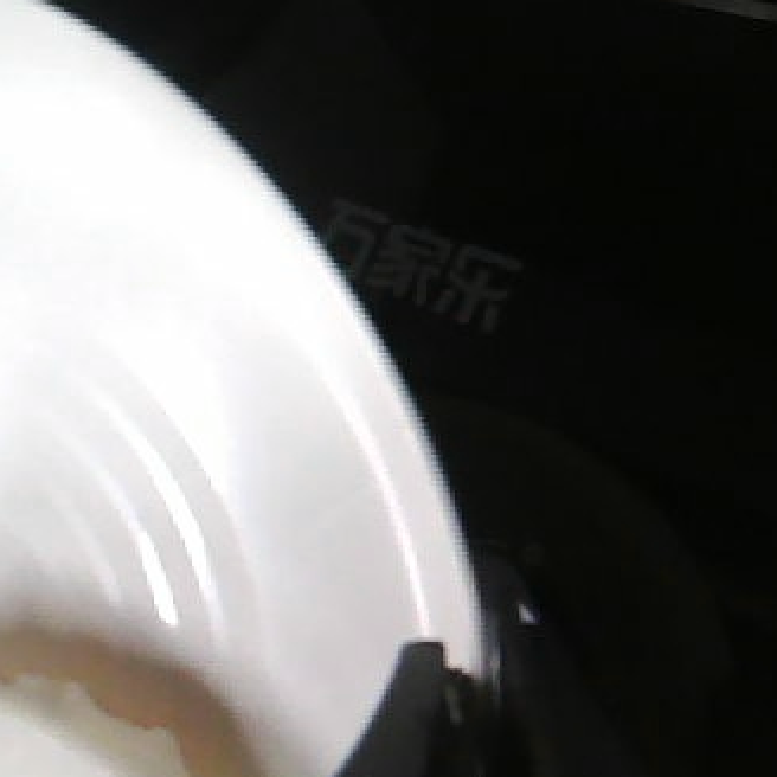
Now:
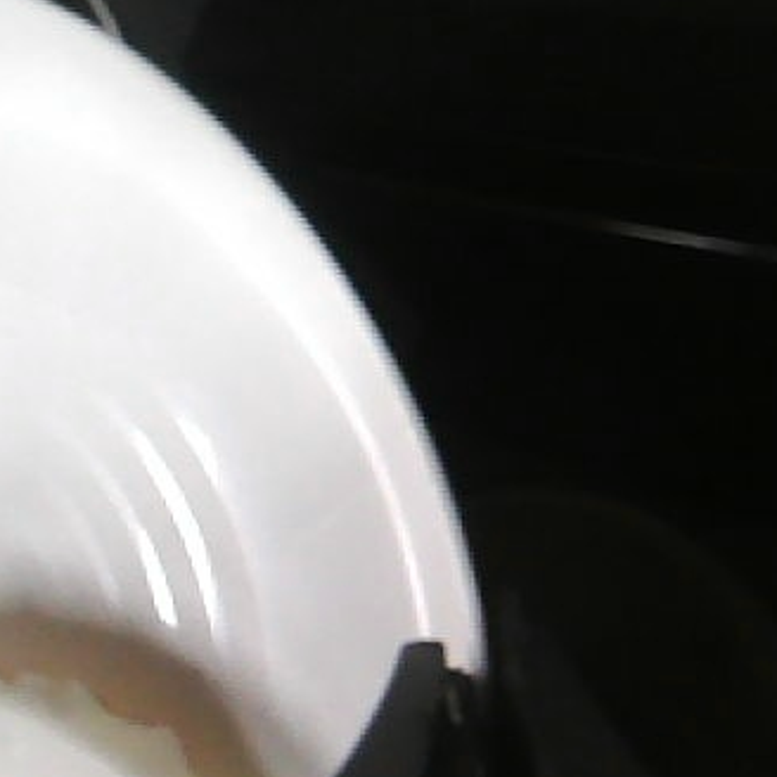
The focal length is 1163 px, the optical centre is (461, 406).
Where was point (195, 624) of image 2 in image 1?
moved
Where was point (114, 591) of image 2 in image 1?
moved
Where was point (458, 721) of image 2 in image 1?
on the gripper
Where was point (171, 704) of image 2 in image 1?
moved
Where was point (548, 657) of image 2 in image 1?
on the gripper
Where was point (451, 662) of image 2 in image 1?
on the gripper
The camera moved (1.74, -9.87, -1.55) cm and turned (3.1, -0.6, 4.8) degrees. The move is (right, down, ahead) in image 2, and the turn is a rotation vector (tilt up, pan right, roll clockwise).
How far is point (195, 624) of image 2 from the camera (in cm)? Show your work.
Same point in image 1: it moved, so can't triangulate
Depth ≈ 13.6 cm
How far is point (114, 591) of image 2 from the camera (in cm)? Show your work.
Same point in image 1: it moved, so can't triangulate
Depth ≈ 13.9 cm
